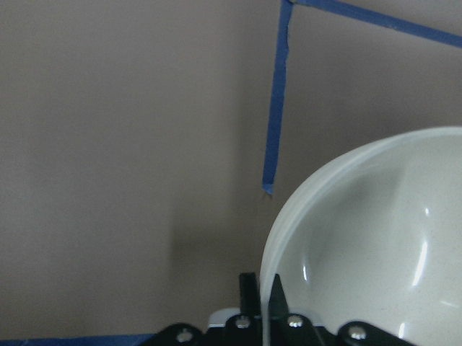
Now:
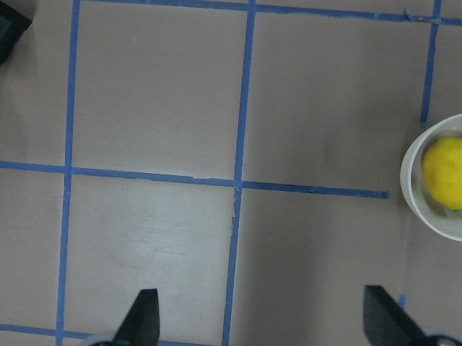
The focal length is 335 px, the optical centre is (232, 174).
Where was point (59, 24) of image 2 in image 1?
out of view
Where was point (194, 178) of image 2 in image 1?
out of view
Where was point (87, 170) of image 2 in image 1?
out of view
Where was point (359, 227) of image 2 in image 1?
out of view
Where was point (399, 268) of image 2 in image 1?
out of view
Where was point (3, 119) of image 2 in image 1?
out of view
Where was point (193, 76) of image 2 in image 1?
out of view
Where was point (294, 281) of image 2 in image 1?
out of view
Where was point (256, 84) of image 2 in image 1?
out of view
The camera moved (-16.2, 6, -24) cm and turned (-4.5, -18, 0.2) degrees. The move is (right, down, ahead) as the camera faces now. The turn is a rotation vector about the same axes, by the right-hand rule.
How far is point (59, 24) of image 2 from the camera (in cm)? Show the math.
In image 1: out of view, so can't triangulate
Depth ≈ 45.9 cm
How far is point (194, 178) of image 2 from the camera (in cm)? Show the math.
In image 1: out of view, so can't triangulate
Depth ≈ 46.6 cm
